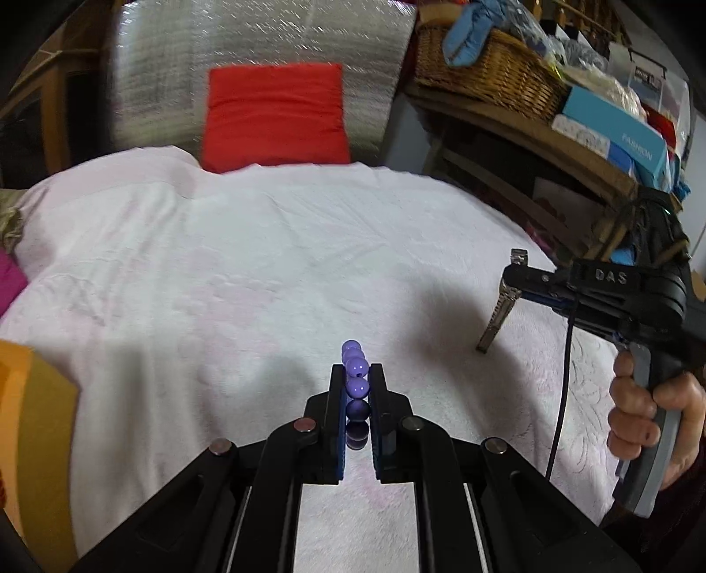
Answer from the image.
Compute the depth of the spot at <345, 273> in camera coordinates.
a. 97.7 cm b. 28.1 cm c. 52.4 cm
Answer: b. 28.1 cm
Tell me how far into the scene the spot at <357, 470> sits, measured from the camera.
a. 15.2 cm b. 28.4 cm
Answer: a. 15.2 cm
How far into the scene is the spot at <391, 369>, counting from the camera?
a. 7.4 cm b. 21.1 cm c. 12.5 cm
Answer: b. 21.1 cm
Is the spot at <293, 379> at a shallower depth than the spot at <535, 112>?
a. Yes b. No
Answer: a. Yes
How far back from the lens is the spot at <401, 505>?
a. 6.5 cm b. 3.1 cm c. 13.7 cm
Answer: c. 13.7 cm
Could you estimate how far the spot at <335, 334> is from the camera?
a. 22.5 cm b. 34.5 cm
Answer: a. 22.5 cm
